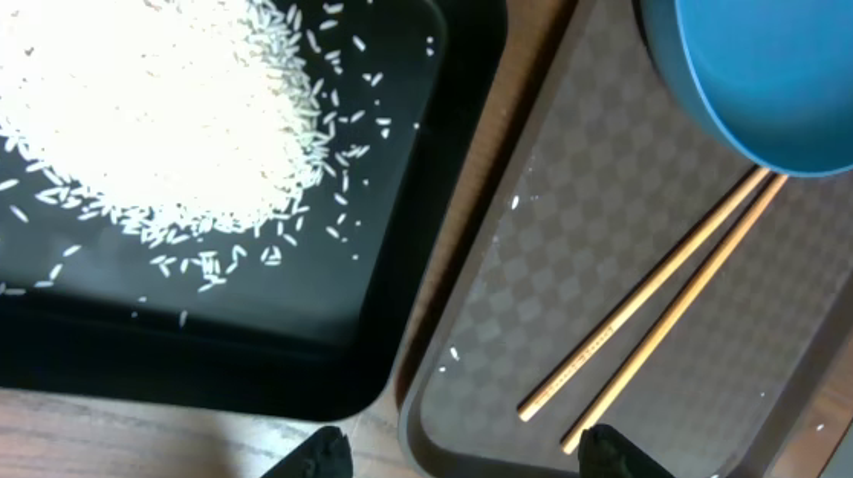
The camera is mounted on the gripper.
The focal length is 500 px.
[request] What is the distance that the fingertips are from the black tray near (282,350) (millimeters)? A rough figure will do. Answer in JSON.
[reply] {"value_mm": 159}
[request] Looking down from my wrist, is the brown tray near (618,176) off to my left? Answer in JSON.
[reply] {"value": false}
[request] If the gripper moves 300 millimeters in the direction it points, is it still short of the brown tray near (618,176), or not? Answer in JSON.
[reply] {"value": false}
